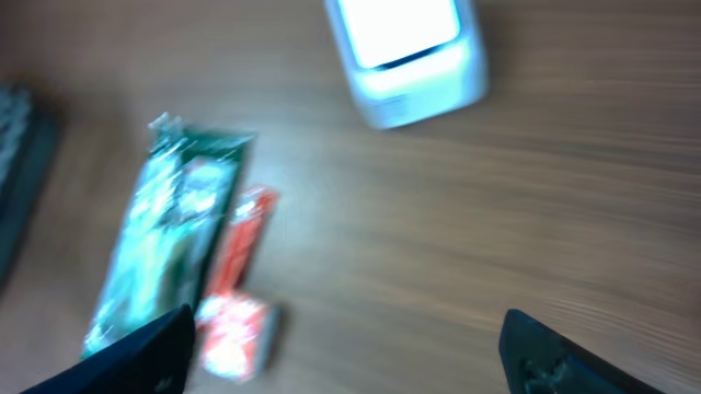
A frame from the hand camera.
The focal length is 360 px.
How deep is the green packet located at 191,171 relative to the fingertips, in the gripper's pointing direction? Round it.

12in

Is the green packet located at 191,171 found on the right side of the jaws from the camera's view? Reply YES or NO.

NO

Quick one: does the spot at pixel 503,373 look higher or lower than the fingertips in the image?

lower

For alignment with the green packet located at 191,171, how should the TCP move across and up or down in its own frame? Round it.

left: 7in / down: 3in

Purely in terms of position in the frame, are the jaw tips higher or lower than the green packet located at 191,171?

lower

